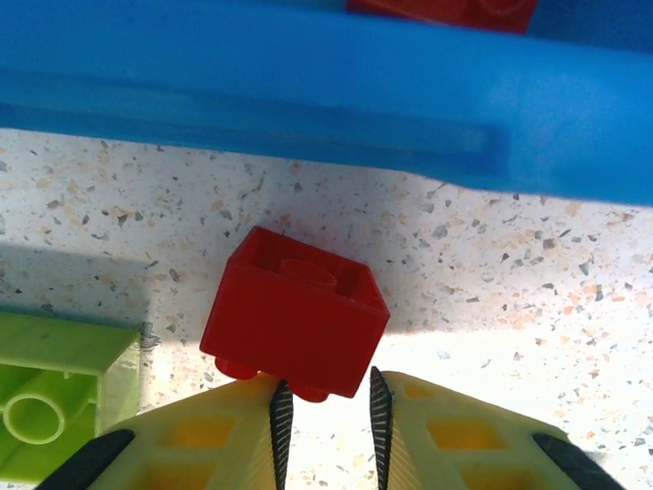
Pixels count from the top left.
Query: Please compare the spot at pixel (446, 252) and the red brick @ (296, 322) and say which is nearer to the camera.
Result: red brick @ (296, 322)
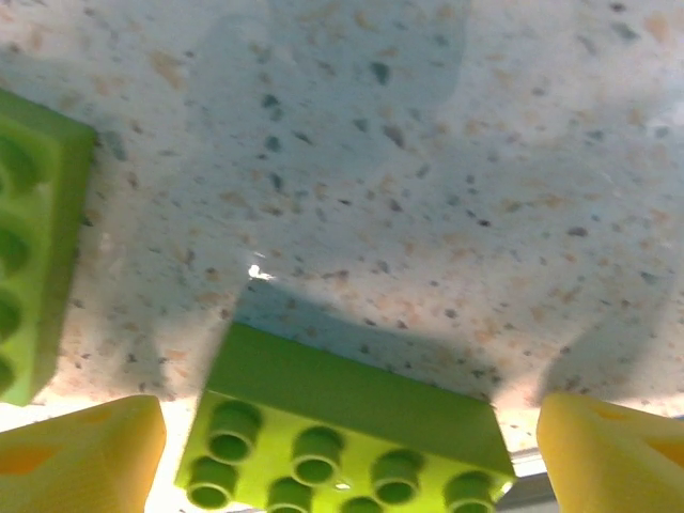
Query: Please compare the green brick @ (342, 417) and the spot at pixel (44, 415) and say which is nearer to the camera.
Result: green brick @ (342, 417)
